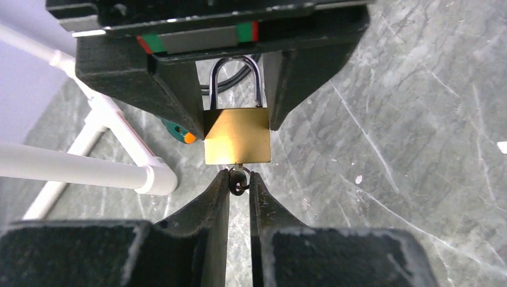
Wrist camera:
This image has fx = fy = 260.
Suppose the lens faces north horizontally: is the white cylinder at pixel column 30, row 162 more to the west or east of the image centre?
West

If the white cylinder at pixel column 30, row 162 were slid sideways to the nearer side edge of the photo, which edge would it reach, right or left?
Left

